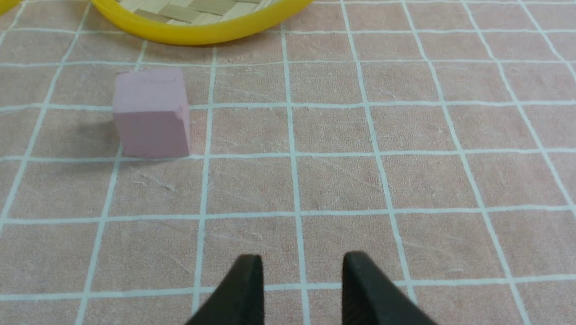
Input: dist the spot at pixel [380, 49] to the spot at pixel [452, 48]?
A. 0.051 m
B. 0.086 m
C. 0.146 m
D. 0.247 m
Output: A
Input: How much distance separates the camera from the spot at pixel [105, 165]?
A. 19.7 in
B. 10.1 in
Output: B
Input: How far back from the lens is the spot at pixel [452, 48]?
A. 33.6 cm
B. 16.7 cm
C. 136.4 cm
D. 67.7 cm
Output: A
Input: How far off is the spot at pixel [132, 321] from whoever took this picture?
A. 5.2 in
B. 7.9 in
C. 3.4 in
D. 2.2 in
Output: B
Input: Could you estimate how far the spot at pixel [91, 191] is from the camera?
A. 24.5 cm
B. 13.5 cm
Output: A
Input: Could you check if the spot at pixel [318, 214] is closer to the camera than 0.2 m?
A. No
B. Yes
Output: A
